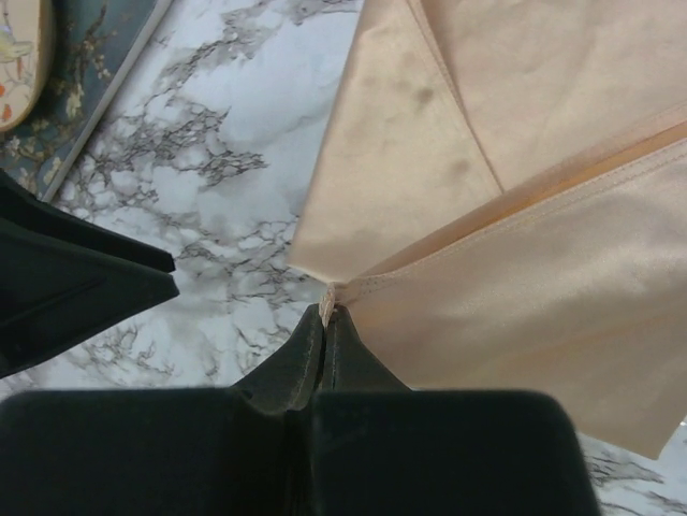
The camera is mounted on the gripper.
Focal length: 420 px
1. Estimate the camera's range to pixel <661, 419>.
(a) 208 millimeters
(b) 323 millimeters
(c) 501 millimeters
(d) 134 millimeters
(a) 208 millimeters
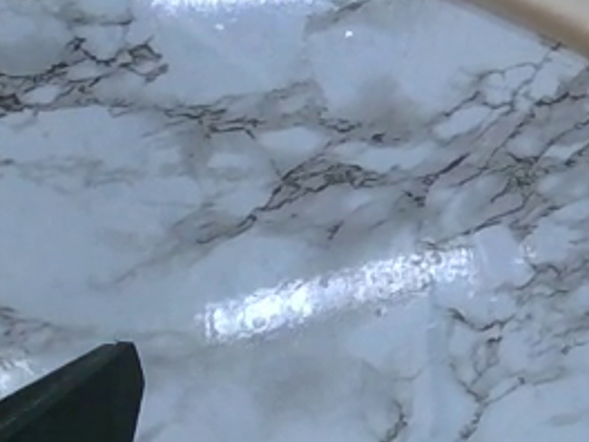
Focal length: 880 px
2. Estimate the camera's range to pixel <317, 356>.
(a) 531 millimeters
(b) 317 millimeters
(b) 317 millimeters
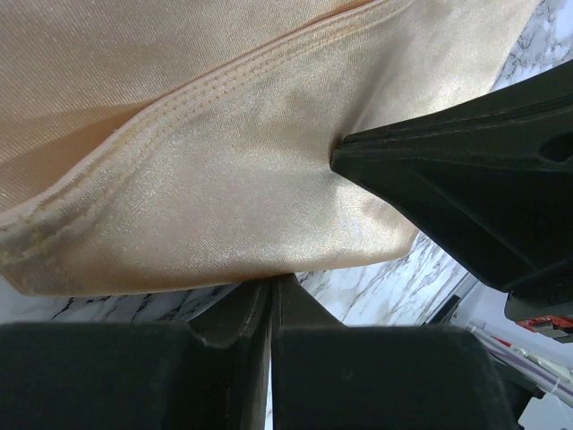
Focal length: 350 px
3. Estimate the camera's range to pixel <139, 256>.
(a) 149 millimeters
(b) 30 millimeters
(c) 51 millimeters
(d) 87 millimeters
(d) 87 millimeters
